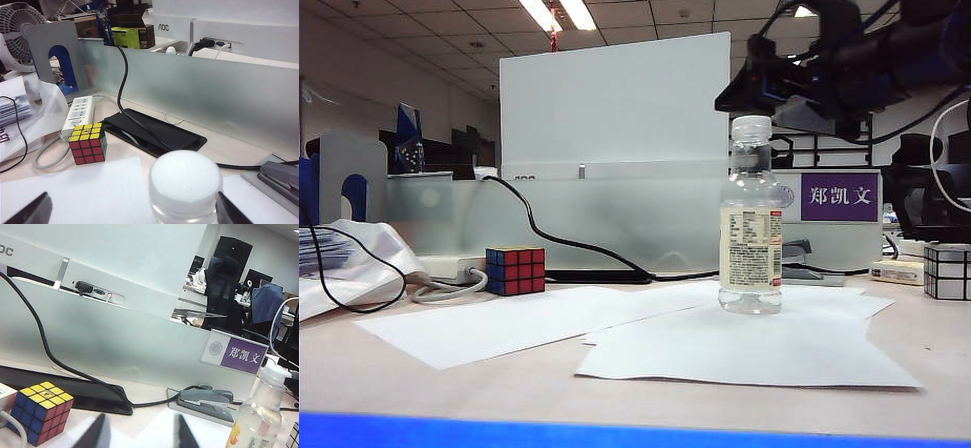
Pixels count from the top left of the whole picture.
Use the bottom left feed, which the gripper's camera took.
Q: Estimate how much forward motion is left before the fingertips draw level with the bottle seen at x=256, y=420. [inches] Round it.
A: 10
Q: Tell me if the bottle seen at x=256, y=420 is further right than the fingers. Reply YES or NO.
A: YES.
